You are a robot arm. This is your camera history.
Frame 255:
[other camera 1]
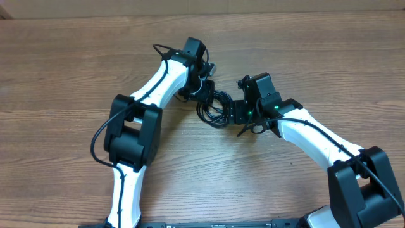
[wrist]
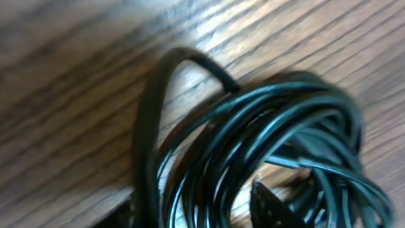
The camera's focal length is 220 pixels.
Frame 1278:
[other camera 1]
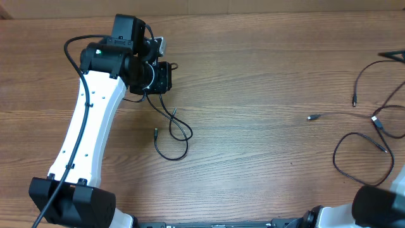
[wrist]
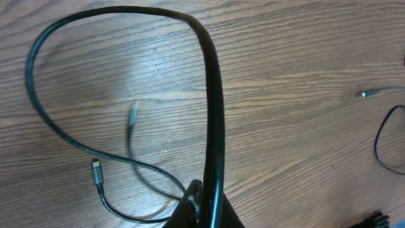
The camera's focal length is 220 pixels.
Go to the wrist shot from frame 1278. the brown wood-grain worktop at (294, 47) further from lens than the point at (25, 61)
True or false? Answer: True.
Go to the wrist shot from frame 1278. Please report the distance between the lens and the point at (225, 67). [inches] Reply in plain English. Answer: Its depth is about 13.1 inches.
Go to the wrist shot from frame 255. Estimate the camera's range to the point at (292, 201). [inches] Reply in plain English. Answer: I'd say 5.2 inches.
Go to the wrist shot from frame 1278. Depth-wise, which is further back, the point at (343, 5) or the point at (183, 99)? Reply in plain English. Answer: I'd go with the point at (343, 5).
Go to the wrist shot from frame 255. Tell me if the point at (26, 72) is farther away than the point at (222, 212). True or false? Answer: False.
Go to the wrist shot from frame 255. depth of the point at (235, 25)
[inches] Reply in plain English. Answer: Close to 3.6 inches.
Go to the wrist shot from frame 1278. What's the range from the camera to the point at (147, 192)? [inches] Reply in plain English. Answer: Approximately 12.4 inches.
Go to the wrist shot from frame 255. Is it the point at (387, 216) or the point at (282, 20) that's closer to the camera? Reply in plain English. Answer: It looks like the point at (282, 20) is nearer.
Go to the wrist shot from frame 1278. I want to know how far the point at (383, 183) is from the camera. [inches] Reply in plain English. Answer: Approximately 20.4 inches.
